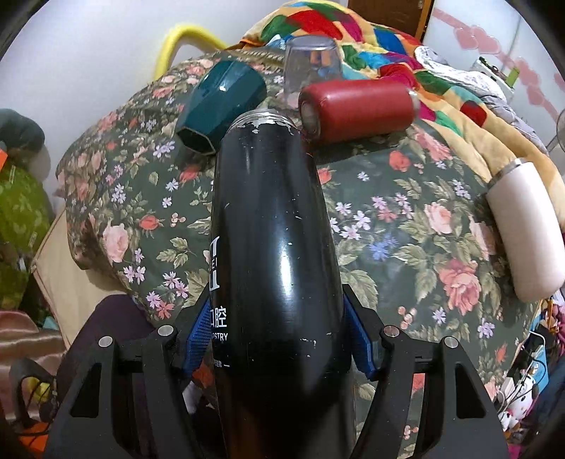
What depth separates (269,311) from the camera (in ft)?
0.24

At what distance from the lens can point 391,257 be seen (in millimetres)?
151

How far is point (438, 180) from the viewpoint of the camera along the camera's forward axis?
175 mm

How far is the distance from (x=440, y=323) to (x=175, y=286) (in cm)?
21.4

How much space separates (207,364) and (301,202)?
0.424ft

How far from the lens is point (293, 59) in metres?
0.17

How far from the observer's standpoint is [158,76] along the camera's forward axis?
0.80 m

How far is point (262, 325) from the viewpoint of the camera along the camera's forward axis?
0.231 ft

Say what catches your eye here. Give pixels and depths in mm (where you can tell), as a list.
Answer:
- clear glass [311, 67]
- white cup [523, 233]
- red cup [357, 106]: 150 mm
- teal faceted cup [219, 102]: 159 mm
- black flask [275, 226]: 85 mm
- floral bedspread [388, 219]: 162 mm

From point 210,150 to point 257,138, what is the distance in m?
0.10

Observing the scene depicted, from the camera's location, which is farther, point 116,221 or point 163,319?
point 116,221

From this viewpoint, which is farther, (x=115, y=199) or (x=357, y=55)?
(x=357, y=55)

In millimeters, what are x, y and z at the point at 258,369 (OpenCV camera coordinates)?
(-6, 47, 64)

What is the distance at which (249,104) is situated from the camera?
0.594 feet

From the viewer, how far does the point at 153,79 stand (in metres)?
0.82

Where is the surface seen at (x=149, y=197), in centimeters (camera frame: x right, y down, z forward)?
(-12.3, -3.6, 18.7)

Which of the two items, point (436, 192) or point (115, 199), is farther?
point (115, 199)

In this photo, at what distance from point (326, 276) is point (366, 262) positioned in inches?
3.25
